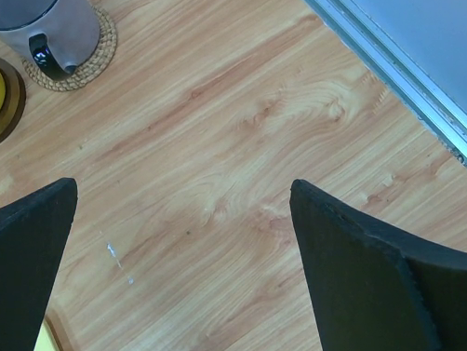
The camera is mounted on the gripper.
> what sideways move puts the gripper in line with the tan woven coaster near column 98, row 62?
left by 9.6 centimeters
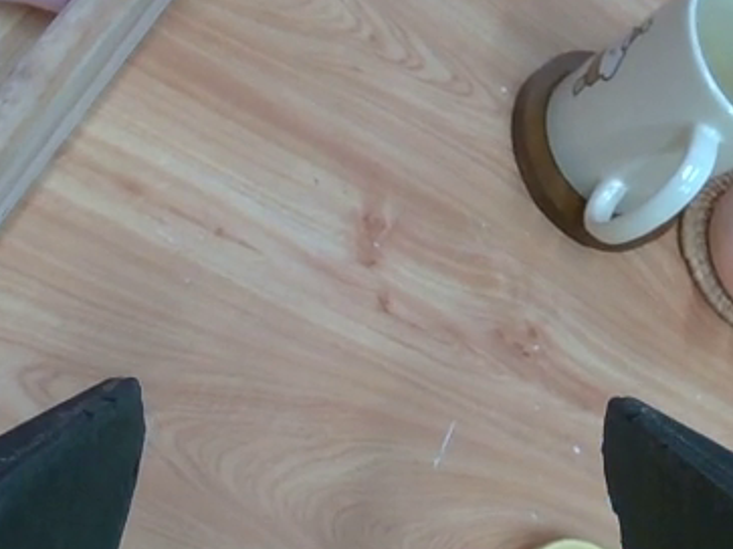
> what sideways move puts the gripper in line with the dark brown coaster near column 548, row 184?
right by 8.2 centimeters
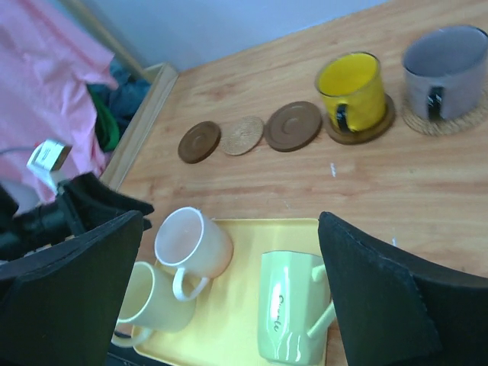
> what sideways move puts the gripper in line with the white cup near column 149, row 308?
left by 11.2 centimeters
